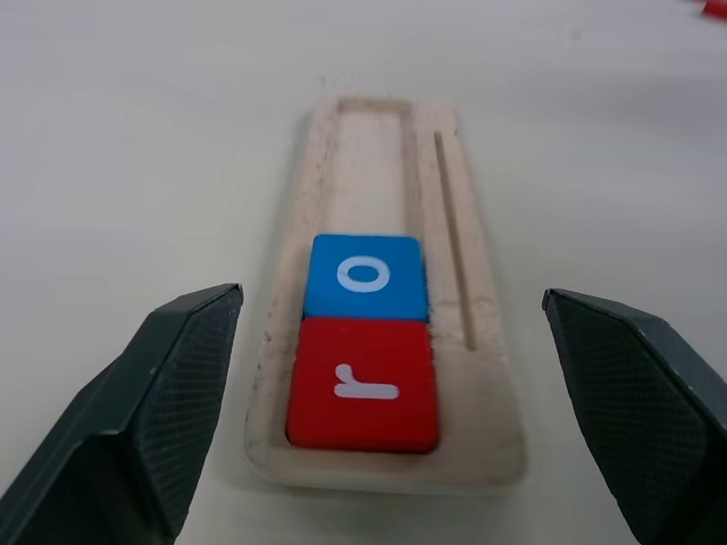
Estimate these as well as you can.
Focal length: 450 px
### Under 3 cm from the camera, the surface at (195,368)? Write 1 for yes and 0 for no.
0

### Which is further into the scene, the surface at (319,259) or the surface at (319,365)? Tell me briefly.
The surface at (319,259) is the more distant one.

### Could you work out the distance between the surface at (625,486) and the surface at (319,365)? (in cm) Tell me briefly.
Somewhere around 6.2 cm.

